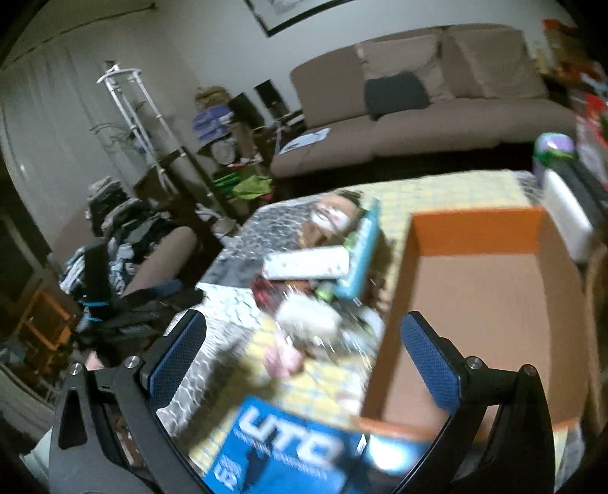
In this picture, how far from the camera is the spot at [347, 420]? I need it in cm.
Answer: 23.4
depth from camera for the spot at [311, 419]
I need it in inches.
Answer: 10.0
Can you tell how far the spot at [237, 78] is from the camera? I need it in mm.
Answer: 1660
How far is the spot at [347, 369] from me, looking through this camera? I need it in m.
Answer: 0.295
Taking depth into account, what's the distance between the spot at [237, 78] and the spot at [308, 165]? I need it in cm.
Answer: 133.4
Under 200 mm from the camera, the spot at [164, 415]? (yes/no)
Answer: no
